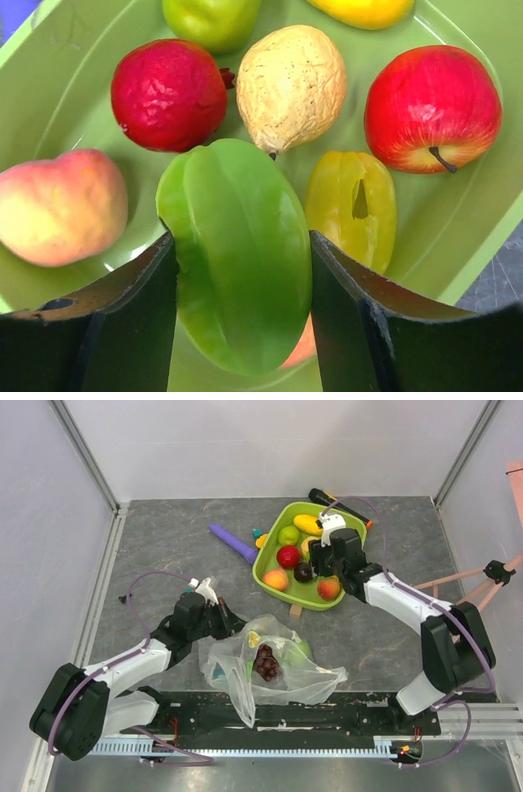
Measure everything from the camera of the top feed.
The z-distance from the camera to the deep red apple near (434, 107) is 8.0in.
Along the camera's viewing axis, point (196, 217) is 4.7in out.
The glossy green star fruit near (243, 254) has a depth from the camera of 4.7in.
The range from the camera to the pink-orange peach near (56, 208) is 7.5in.
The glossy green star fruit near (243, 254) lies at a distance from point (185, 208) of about 1.0in.
